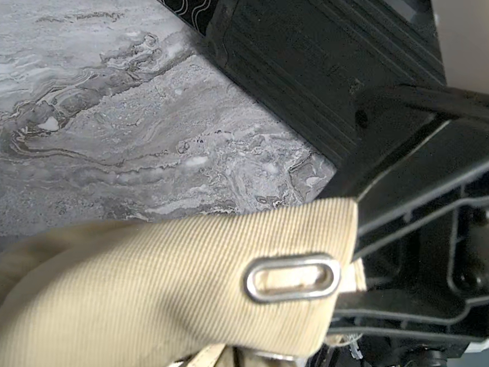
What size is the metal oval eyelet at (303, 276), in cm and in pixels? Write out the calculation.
Actual size ≈ 2.4 cm
Edges: (244, 282), (340, 273)
Size in the image = √((340 - 244)² + (282 - 273)²) = 96 px
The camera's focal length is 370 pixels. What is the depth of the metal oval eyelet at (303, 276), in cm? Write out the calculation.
Distance = focal length · actual size / size in the image = 370 · 2.4 / 96 = 9.2 cm
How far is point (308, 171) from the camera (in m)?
0.570
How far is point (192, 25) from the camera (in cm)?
69.7
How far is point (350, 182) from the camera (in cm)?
11.5
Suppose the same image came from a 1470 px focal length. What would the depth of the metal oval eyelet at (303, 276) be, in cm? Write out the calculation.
Distance = focal length · actual size / size in the image = 1470 · 2.4 / 96 = 36.8 cm
